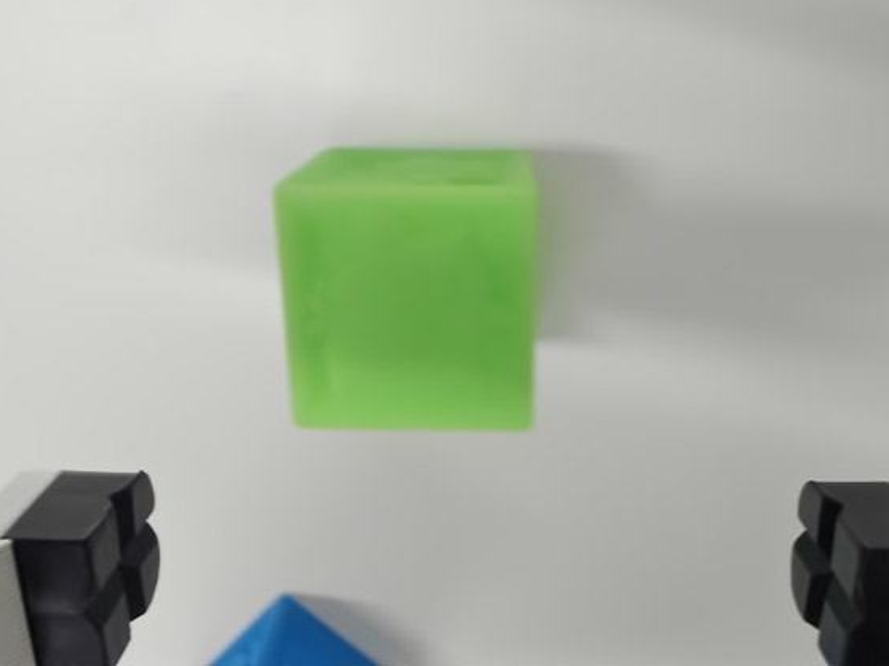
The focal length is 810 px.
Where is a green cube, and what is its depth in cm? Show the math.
Pixel: (407, 246)
Opposite edges: (283, 289), (533, 289)
Size in pixels = 533 - 283 = 250 px
True size ≈ 5.2 cm
Depth = focal length × true size / size in pixels = 810 × 5.2 / 250 = 16.8 cm
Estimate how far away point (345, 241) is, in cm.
16.6
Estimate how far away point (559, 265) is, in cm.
22.0
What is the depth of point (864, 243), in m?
0.22
